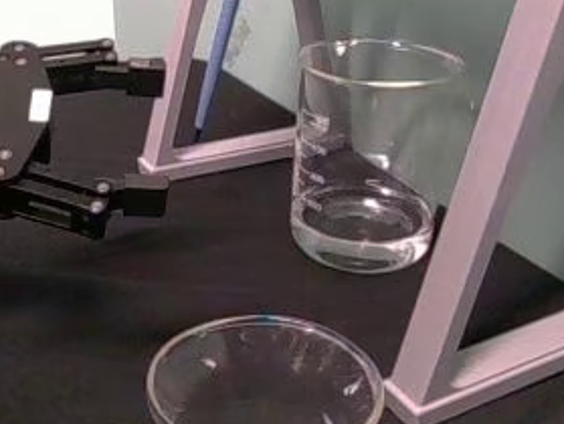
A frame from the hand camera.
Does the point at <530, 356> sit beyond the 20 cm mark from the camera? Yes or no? Yes.
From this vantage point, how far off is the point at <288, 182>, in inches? Its depth is about 22.8 in.
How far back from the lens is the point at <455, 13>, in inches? The camera is 20.1 in from the point at <455, 13>.
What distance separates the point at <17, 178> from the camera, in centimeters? Depth: 30.9 cm.
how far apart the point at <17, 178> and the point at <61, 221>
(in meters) It's about 0.025 m.
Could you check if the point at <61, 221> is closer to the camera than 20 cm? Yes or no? No.
